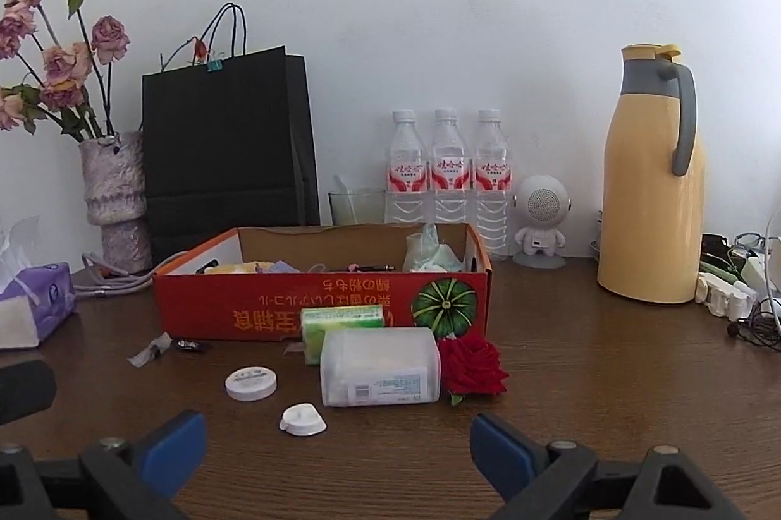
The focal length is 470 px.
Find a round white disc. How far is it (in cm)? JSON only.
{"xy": [250, 383], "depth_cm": 36.3}
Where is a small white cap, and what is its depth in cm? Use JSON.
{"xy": [301, 419], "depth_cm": 31.1}
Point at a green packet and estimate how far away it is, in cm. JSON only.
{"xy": [344, 324], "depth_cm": 37.4}
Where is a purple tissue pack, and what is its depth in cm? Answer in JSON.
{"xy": [22, 304], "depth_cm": 44.7}
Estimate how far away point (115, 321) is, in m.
0.54
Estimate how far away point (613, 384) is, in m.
0.33
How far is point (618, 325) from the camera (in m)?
0.43
